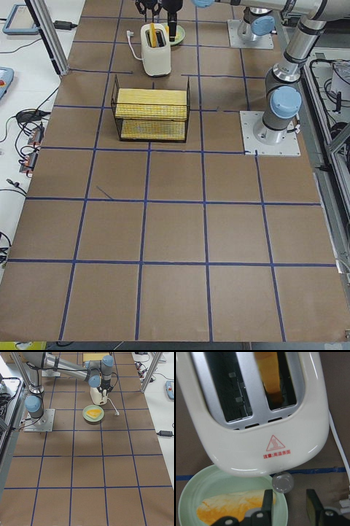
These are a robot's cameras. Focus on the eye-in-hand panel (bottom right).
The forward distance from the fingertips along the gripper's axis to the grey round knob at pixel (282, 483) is 0.022 metres.
